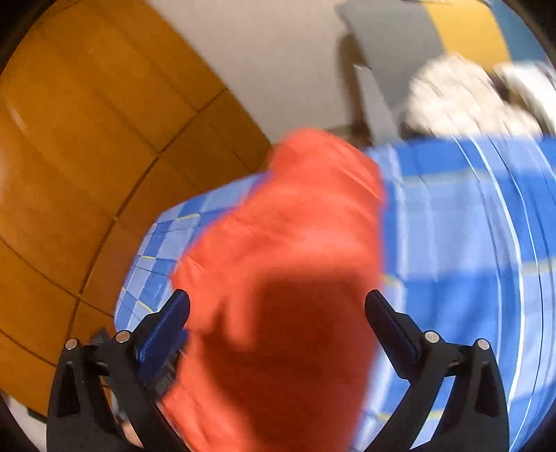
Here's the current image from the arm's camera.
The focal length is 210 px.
Tell me the distance from the camera to the point at [200, 124].
1) 1954 millimeters 2) 629 millimeters 3) 3444 millimeters 4) 1108 millimeters
4)

Quick one: depth of the point at [373, 73]?
1) 642 millimeters 2) 439 millimeters
1)

Estimate how far the point at [200, 124] lies from the point at [124, 193] in the physical scene.
1) 1260 millimeters 2) 615 millimeters 3) 2581 millimeters 4) 301 millimeters
2)

Camera-to-point at [120, 318] range?
1) 1050 millimeters 2) 598 millimeters 3) 3238 millimeters 4) 1844 millimeters
2)

Along the viewing direction, how far away is the point at [124, 193]?
1) 282 millimeters 2) 784 millimeters 3) 396 millimeters 4) 558 millimeters
2)

Give me the depth of the point at [389, 183].
1) 325 millimeters 2) 623 millimeters 3) 1195 millimeters
1)

Would the point at [381, 143] be farther from the viewpoint than the point at [201, 133]?
1) No 2) Yes
1)

